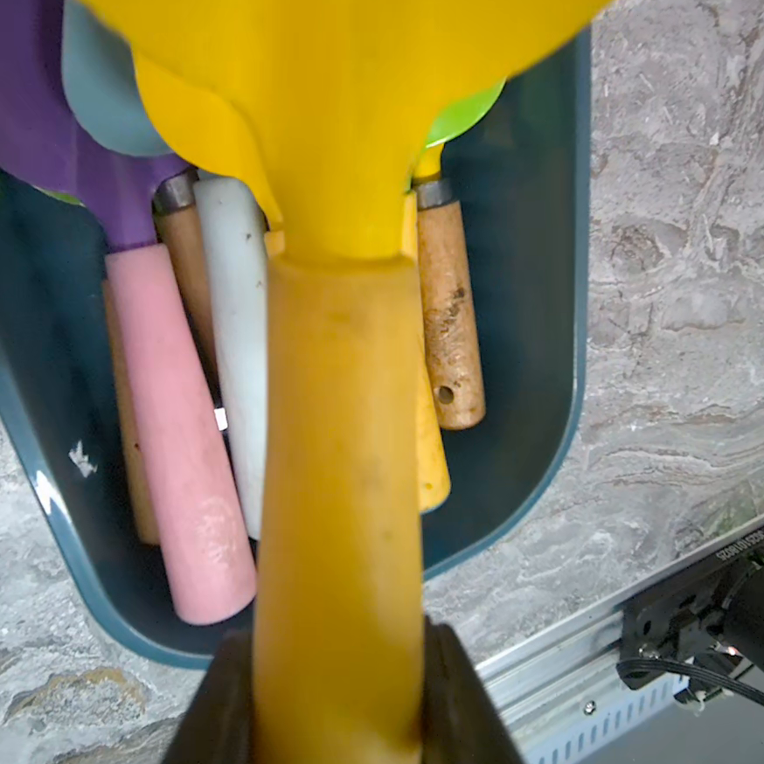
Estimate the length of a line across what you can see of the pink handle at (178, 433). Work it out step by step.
Actual size ≈ 2.1 cm
Edges: (139, 443), (217, 425)
Size in the image = sqrt((217 - 139)^2 + (443 - 425)^2) = 80 px
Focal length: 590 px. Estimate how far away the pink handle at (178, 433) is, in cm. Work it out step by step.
Distance from the camera = focal length * actual size / size in the image = 590 * 2.1 / 80 = 15.5 cm
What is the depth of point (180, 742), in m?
0.069
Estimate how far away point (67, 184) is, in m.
0.151
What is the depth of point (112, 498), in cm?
18.3
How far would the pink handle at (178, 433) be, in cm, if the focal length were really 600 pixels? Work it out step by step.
Distance from the camera = focal length * actual size / size in the image = 600 * 2.1 / 80 = 15.8 cm
